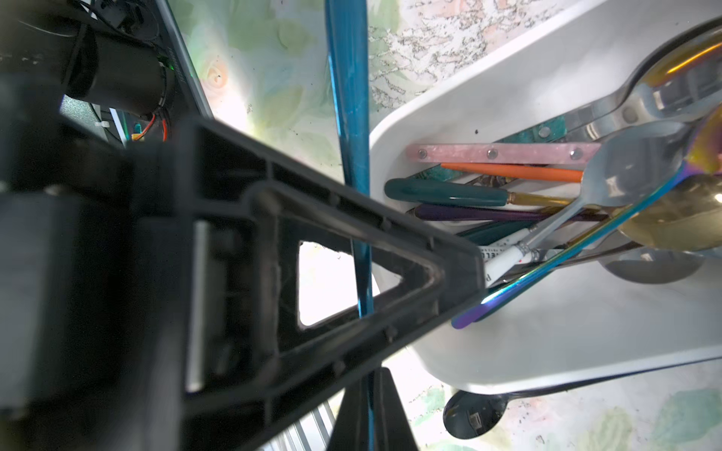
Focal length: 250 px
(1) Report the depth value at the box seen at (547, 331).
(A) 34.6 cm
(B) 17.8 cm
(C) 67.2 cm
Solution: B
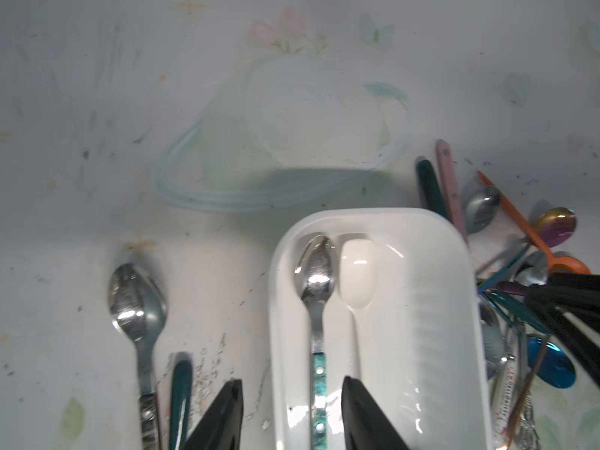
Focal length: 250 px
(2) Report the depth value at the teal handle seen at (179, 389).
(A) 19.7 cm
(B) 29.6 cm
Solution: A
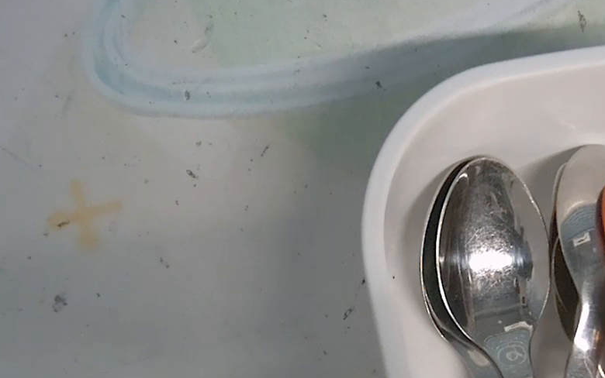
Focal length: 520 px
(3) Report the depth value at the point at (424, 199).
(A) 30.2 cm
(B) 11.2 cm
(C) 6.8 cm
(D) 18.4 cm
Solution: D
